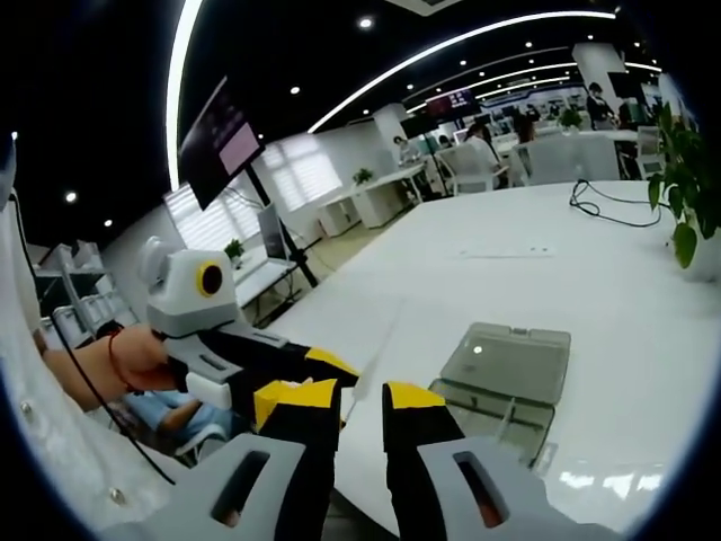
Prompt: Okay, how far behind point (414, 278) does point (251, 240) sit? No need to be exact.
Response: 4069 millimeters.

Prompt: Order point (430, 340) and point (281, 139) by distance to the camera: which is closest?
Response: Point (430, 340).

Prompt: Can you tell how far point (207, 175) is from the camera? No need to be exact.
Response: 833 millimeters.

Prompt: Say the depth of point (171, 210). No need to be exact.
Response: 3707 millimeters.

Prompt: What's the depth to point (337, 377)? No need to be exact.
Response: 168 millimeters.

